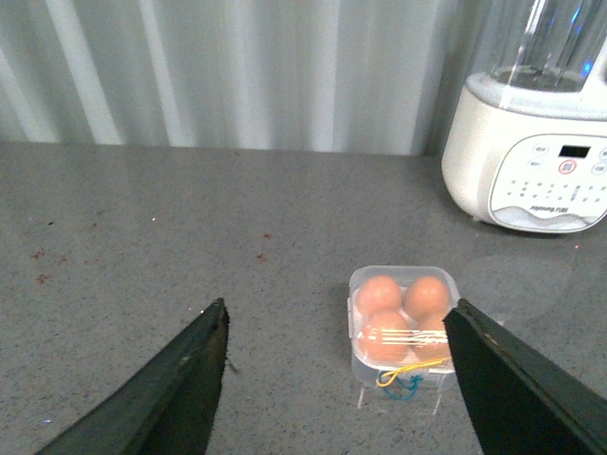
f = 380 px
How much farther the surface at (144,16) is than the surface at (95,236) from the camera: 11.6 cm.
The surface at (225,243) has a depth from the camera of 50.3 cm.
In camera coordinates, the surface at (514,356) has a depth of 7.5 cm.
The estimated depth of the surface at (386,181) from the camera is 65.7 cm.
Measured point to point, the surface at (386,181) and the surface at (144,16) are 49.2 cm apart.
The surface at (323,428) lies at a distance from the surface at (225,243) of about 27.5 cm.
Between the surface at (472,377) and the surface at (95,236), the distance is 53.2 cm.
The surface at (323,428) appears at a camera distance of 30.0 cm.
